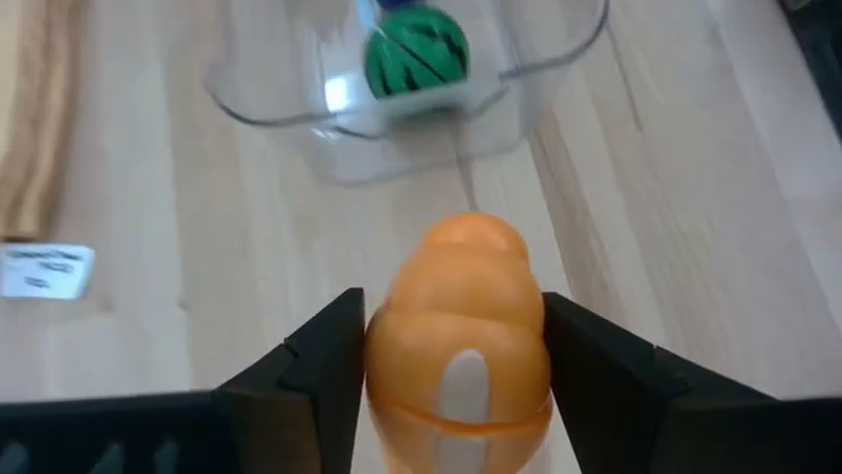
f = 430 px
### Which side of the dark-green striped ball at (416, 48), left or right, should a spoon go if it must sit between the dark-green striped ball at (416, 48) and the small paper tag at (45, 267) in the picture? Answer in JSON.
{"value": "left"}

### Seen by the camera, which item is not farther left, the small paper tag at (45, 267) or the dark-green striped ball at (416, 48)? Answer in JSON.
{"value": "the dark-green striped ball"}

